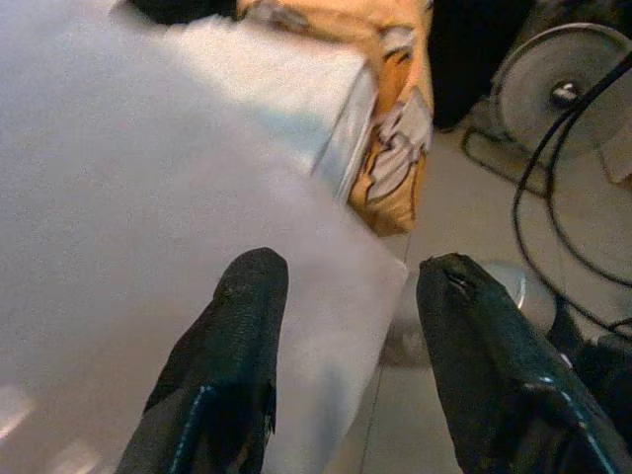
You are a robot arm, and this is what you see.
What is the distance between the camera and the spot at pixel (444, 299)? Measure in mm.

84

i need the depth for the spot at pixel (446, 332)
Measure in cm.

8.3

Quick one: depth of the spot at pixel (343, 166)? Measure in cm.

50.0

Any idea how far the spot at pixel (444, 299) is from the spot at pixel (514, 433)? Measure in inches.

1.1

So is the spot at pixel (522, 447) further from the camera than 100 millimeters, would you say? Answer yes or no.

no

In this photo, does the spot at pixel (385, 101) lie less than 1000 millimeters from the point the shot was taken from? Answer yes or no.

yes

